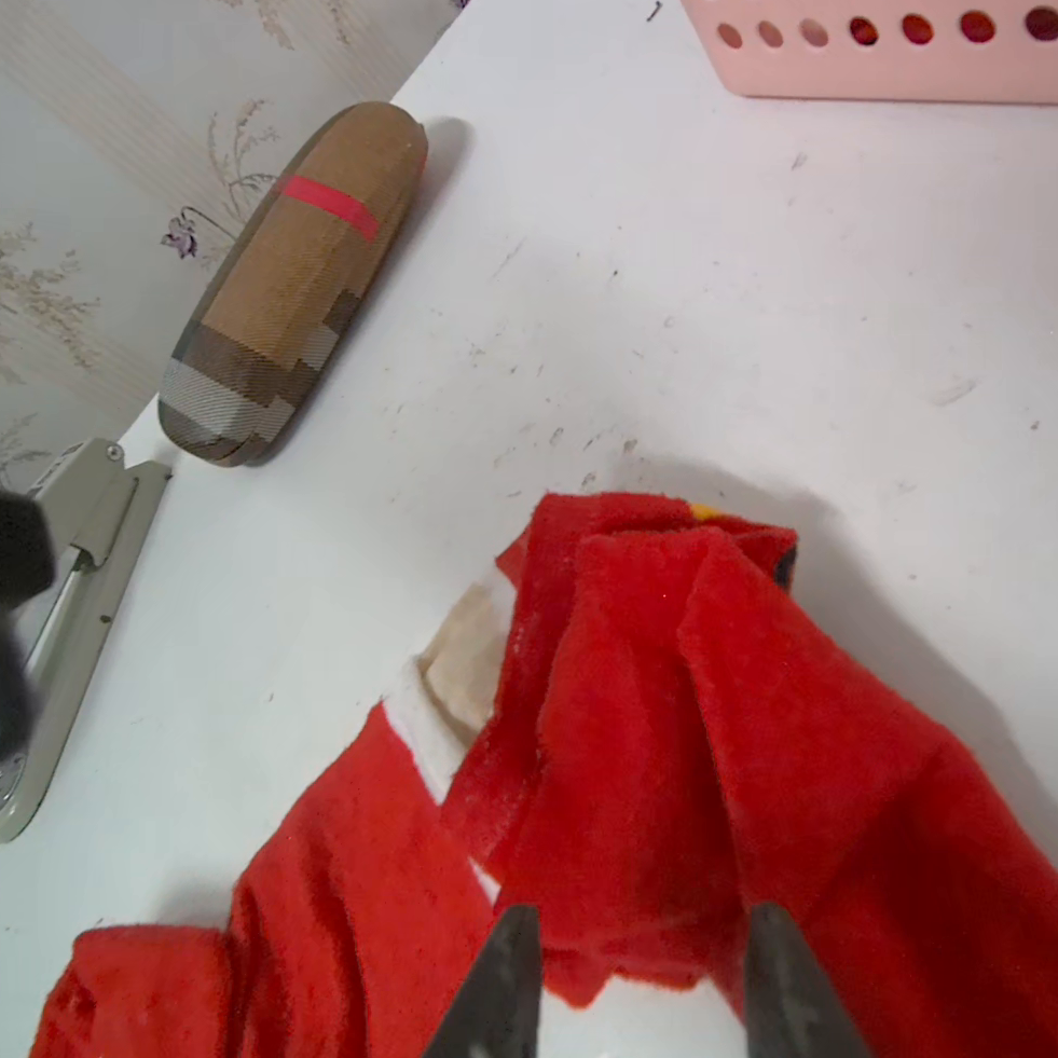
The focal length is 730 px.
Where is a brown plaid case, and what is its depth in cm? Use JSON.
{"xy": [266, 329], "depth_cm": 27.8}
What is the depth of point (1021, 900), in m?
0.106
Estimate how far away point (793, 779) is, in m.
0.110
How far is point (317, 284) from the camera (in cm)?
28.3
